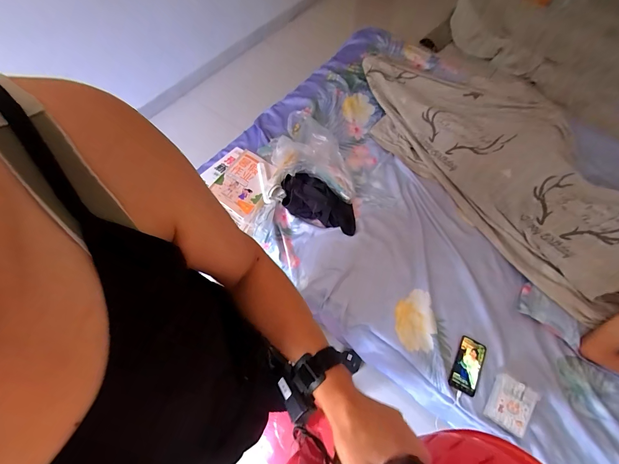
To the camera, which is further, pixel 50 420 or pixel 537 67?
pixel 537 67

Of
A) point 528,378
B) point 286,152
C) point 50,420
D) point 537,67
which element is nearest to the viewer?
point 50,420

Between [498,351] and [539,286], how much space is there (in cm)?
29.3

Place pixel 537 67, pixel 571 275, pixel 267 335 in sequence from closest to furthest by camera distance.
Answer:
pixel 267 335 < pixel 571 275 < pixel 537 67

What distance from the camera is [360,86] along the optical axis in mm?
1470

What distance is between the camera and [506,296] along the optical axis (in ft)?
3.434

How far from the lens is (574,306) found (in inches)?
38.97

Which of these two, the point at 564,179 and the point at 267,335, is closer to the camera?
the point at 267,335

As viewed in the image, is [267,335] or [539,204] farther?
[539,204]

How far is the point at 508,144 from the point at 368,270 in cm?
75.8

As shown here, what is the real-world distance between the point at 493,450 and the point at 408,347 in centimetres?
61.1

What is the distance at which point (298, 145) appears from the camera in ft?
4.363

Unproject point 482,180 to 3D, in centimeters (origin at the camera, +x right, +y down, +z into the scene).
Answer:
(69.7, -20.9, 119.4)

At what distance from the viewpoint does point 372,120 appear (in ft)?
4.650

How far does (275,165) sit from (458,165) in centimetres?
77.5

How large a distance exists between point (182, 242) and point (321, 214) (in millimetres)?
1019

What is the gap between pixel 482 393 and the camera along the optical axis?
36.12 inches

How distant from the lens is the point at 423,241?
1189 mm

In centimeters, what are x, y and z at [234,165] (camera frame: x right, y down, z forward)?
(-31.5, -28.1, 125.1)

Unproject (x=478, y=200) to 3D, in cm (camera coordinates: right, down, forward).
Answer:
(69.0, -12.7, 120.9)

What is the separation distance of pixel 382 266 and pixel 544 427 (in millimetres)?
659

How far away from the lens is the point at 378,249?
3.953 feet

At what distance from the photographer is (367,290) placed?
112.0cm
